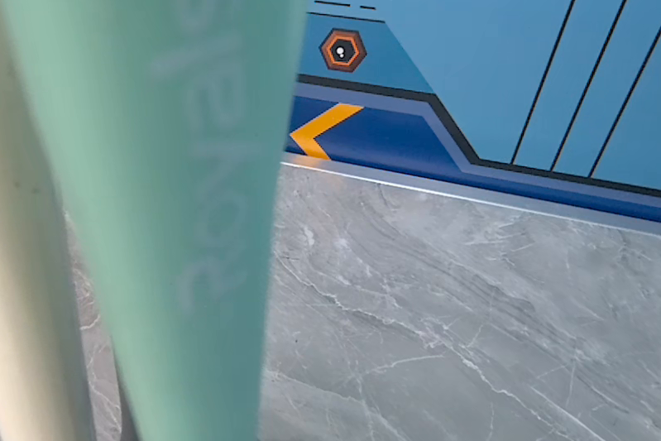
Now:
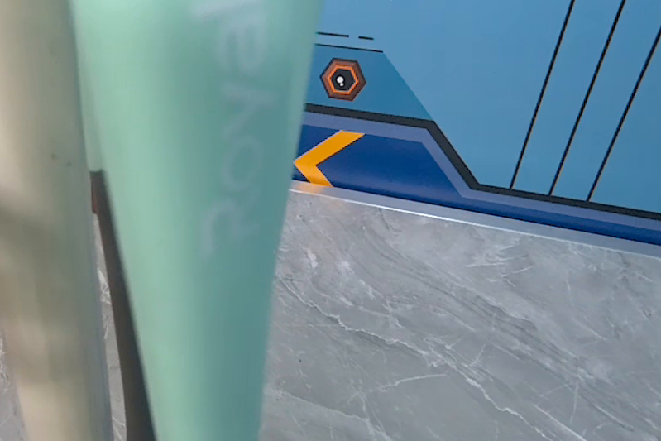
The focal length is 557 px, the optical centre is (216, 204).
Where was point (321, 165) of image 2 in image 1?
[318, 138]
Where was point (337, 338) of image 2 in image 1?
[333, 319]
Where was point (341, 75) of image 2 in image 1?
[341, 46]
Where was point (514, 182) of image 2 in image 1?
[516, 157]
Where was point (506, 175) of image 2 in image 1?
[508, 150]
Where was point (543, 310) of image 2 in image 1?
[542, 290]
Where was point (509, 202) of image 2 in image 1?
[509, 177]
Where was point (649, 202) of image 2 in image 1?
[651, 179]
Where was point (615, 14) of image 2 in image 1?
out of view
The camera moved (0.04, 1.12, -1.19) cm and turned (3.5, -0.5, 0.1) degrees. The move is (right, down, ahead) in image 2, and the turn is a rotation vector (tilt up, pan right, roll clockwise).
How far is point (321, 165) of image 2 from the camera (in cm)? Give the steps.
In image 1: (318, 138)
Lens distortion: small
With the camera's turn undone = (318, 138) rotated by (-3.5, 0.5, -0.1) degrees = (322, 172)
Shift in y = 172 - 165 = 7 px, too small to triangulate
Depth by eye ~ 65.6 cm
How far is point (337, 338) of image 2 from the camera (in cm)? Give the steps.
In image 1: (333, 319)
Lens distortion: small, but non-square pixels can throw off triangulation
Depth by eye ~ 46.9 cm
